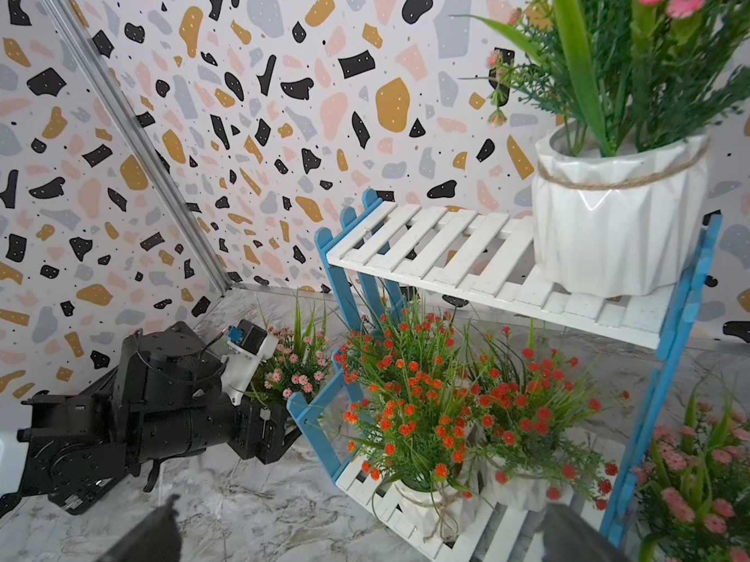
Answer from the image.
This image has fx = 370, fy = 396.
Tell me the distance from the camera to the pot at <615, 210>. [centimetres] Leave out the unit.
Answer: 19.8
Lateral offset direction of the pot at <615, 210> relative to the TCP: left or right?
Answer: right
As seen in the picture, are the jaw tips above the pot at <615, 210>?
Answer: no
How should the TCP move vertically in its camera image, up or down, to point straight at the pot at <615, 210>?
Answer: up
